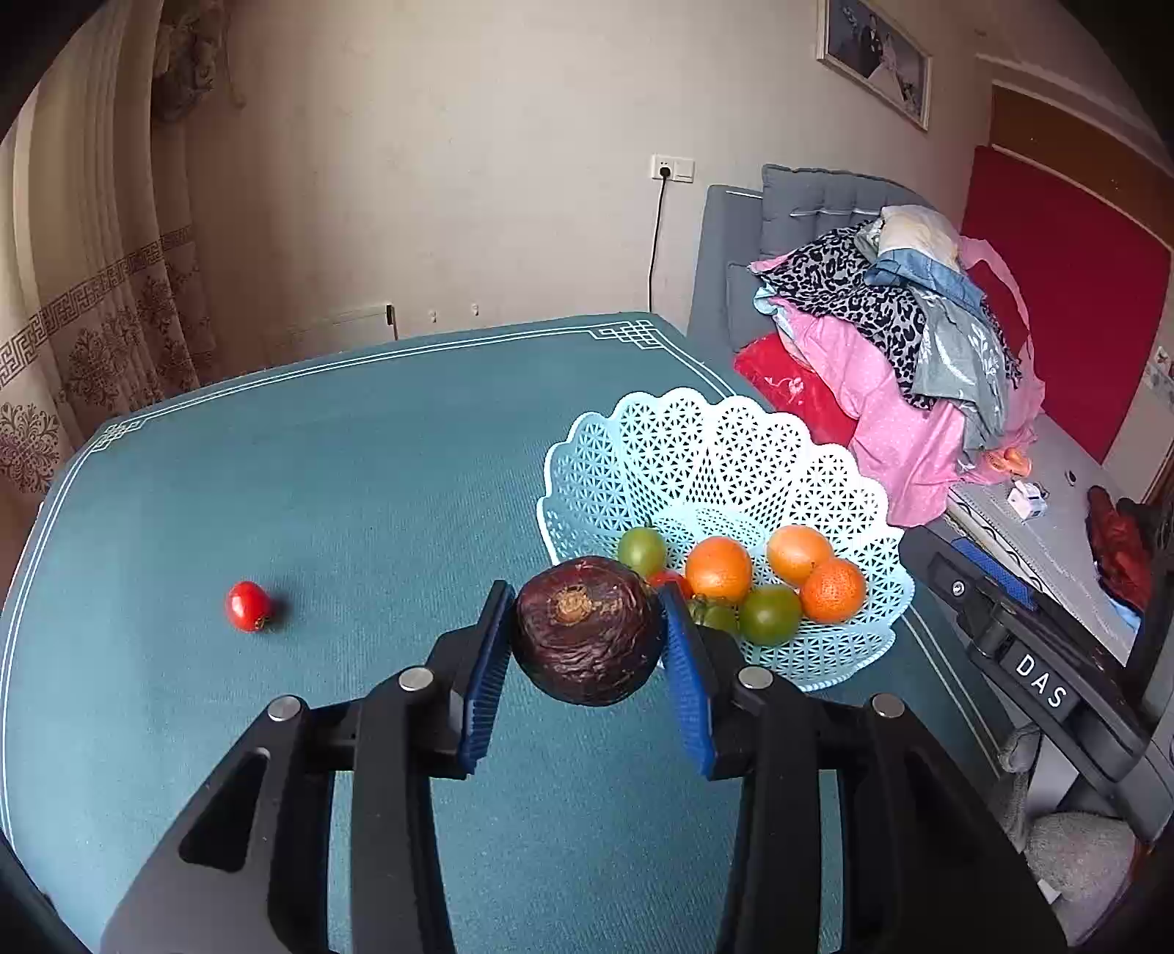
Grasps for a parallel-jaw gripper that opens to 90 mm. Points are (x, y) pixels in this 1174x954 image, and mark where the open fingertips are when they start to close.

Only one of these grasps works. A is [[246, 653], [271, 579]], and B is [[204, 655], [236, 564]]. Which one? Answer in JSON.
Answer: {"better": "A", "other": "misses"}

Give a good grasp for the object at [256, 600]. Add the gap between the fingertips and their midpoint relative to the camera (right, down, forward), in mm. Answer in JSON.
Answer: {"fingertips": [[227, 641], [282, 588]], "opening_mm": 51, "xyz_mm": [-192, 78, 206]}

